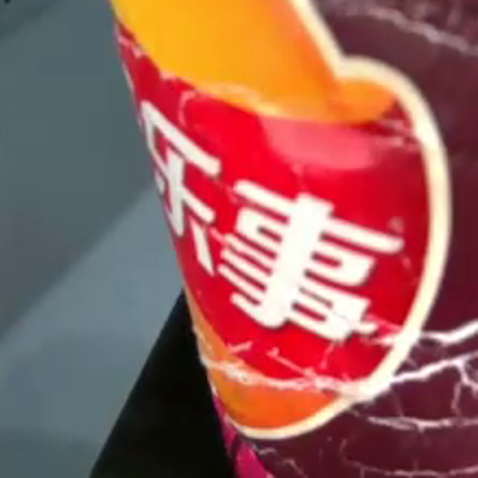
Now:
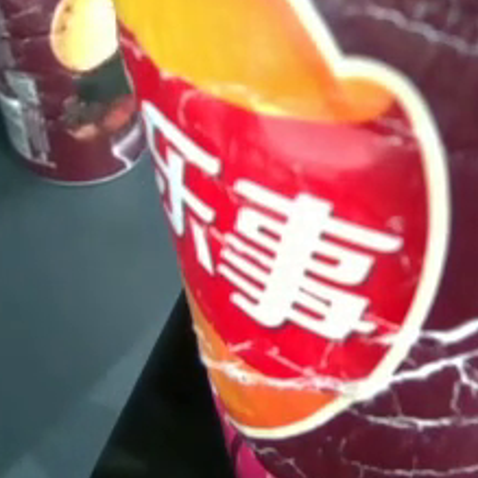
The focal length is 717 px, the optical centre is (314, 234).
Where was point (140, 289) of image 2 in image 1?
out of view
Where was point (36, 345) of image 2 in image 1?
out of view
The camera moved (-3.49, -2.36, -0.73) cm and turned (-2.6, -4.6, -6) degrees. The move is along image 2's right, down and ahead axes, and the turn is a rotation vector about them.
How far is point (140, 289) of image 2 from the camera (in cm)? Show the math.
Same point in image 1: out of view, so can't triangulate
Depth ≈ 31.3 cm
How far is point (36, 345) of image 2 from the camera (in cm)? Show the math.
Same point in image 1: out of view, so can't triangulate
Depth ≈ 28.4 cm
